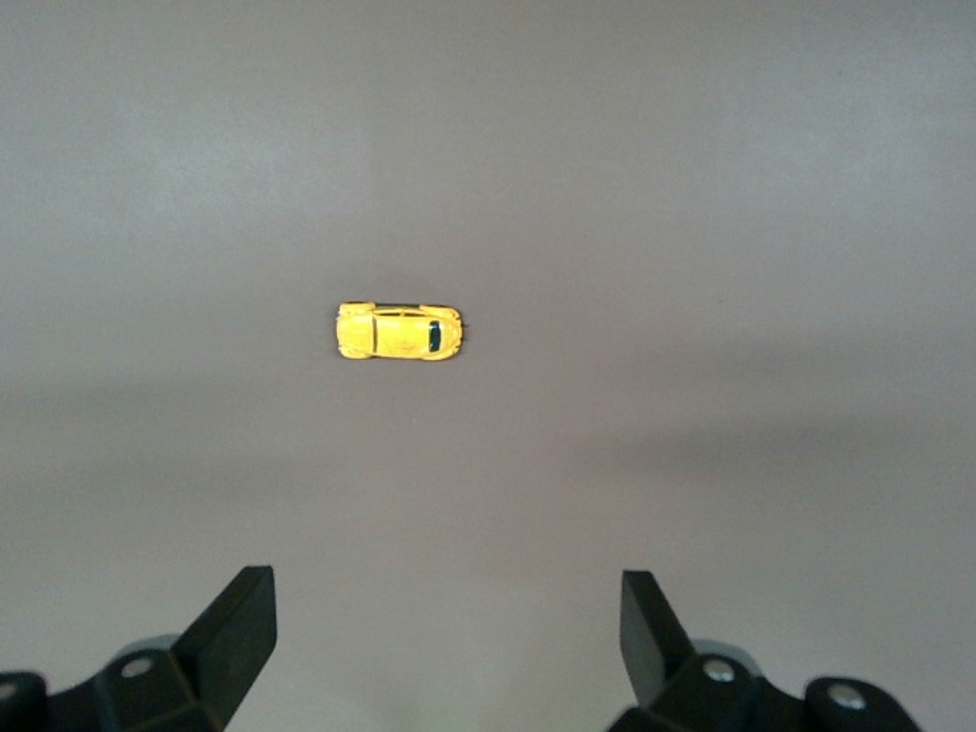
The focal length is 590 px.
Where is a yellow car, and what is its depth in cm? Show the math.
Pixel: (371, 328)
Endpoints: (336, 329), (461, 332)
Size in pixels = √((461 - 336)² + (332 - 329)²) = 125 px
True size ≈ 10.4 cm
Distance from the camera = focal length · true size / size in pixels = 590 · 10.4 / 125 = 49.1 cm
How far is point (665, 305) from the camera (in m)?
0.51
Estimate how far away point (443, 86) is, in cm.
47.1
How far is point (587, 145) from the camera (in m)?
0.48
